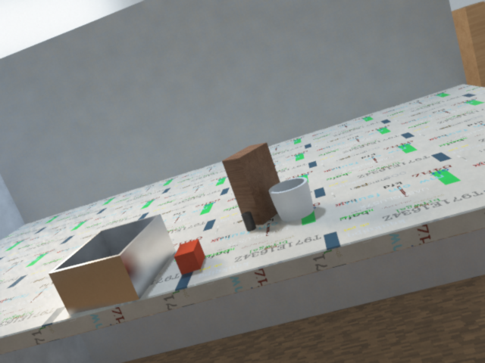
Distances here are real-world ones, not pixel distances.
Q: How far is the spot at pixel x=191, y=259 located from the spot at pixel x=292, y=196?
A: about 0.19 meters
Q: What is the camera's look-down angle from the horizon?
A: about 13 degrees
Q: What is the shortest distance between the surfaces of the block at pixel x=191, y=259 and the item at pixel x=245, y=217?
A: about 0.09 meters
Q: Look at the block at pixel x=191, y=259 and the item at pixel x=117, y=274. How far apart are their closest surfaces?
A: about 0.04 meters
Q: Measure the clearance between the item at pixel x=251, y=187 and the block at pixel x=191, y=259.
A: about 0.11 meters
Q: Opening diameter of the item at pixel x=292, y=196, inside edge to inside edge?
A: about 0.06 meters
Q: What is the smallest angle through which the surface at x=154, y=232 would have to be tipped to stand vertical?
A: about 0 degrees
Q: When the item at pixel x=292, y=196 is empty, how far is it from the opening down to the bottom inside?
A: about 0.05 meters
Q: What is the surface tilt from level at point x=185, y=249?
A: about 1 degree
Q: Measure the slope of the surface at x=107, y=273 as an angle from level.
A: about 90 degrees
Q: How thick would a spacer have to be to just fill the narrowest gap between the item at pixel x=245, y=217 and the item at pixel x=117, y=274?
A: about 0.14 meters
